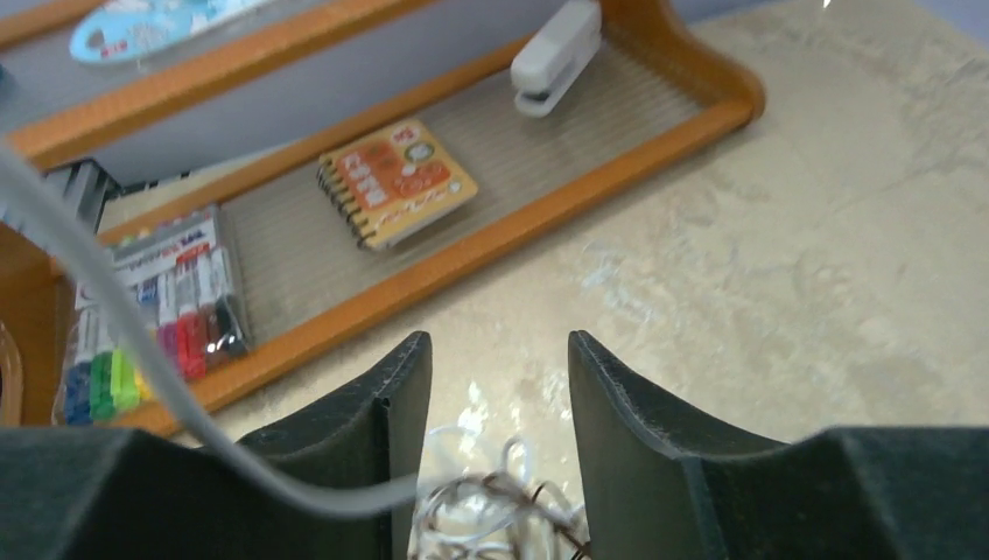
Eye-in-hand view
Still short of the white stapler after the jaws advance 7.3 inches straight ahead? -> yes
How far is the small spiral notebook laterally from where the fingertips are? In inches, please. Leave out the unit. Use signs: + is right. -> -3
How far to go forward till I'm level with the small spiral notebook? In inches, please. Leave out the unit. -> 7
From the wrist camera view, is the white stapler on the gripper's left side? -> no
